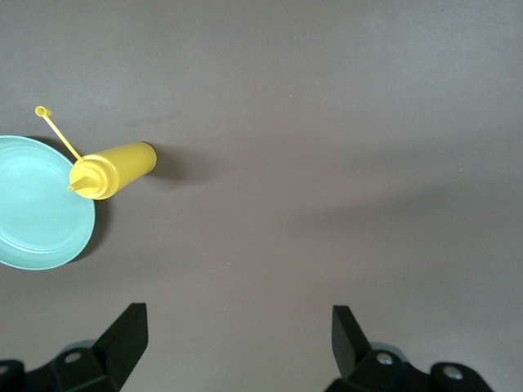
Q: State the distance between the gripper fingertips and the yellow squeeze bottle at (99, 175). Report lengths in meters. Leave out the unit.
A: 0.225
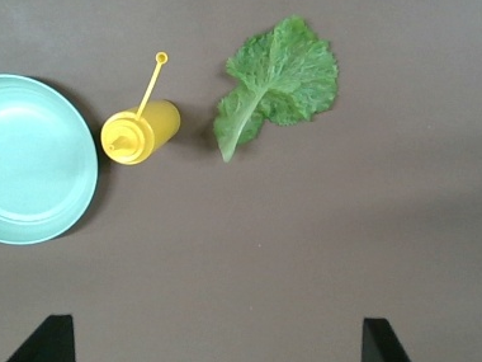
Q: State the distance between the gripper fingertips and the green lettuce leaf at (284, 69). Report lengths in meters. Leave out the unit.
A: 0.406
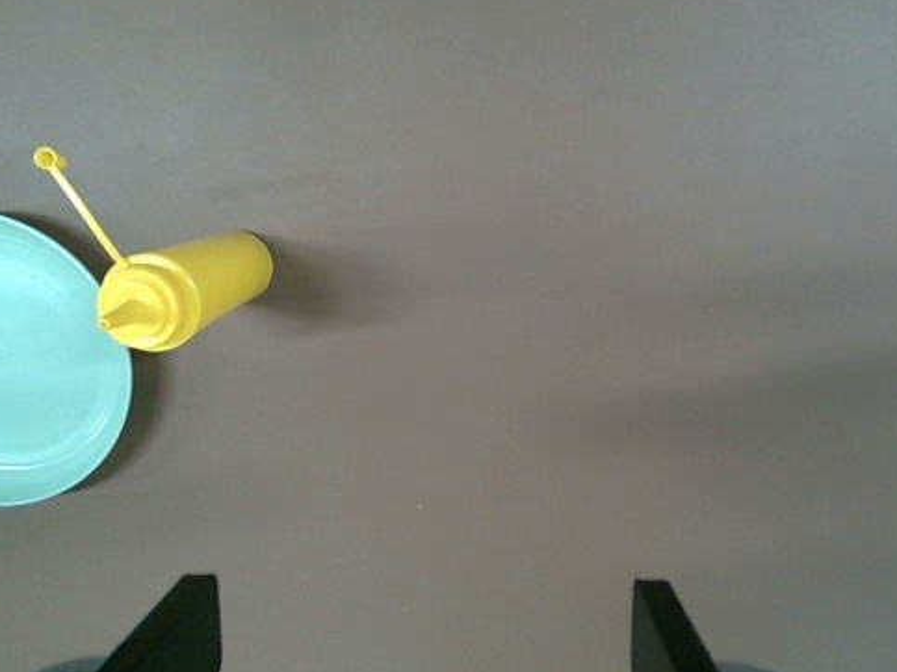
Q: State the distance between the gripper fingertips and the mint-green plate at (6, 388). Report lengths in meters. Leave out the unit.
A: 0.444
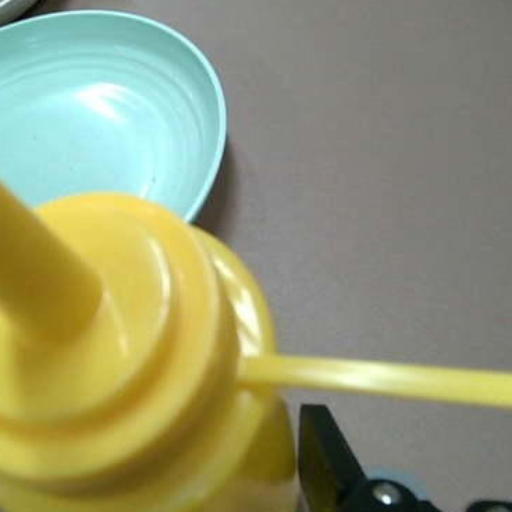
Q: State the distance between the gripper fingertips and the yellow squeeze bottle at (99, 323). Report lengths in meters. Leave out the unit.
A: 0.113
